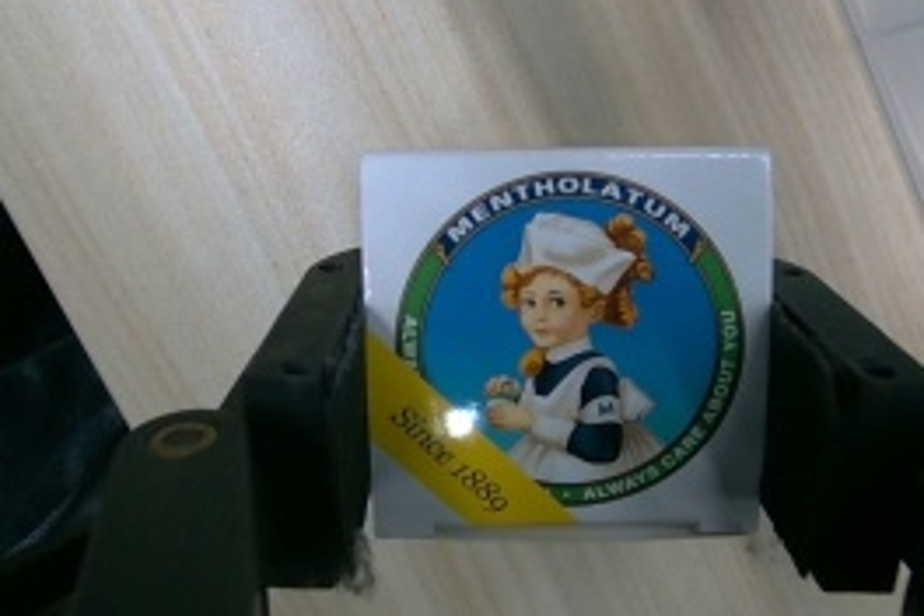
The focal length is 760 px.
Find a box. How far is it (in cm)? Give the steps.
Pixel: (568, 264)
Edge pixels: (567, 152), (567, 530)
Size in the image = 530 - 152 = 378 px
Actual size ~ 4.2 cm
Depth = focal length * actual size / size in the image = 760 * 4.2 / 378 = 8.4 cm
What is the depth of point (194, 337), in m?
0.157
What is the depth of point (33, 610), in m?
0.063
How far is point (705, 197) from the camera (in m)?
0.082
